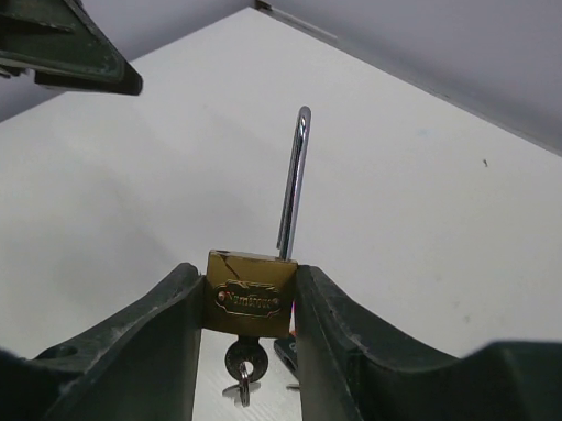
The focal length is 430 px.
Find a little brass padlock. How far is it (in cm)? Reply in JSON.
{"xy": [250, 291], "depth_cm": 13.9}
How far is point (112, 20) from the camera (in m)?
0.686
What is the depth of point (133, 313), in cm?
9.7
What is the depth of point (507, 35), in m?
0.519
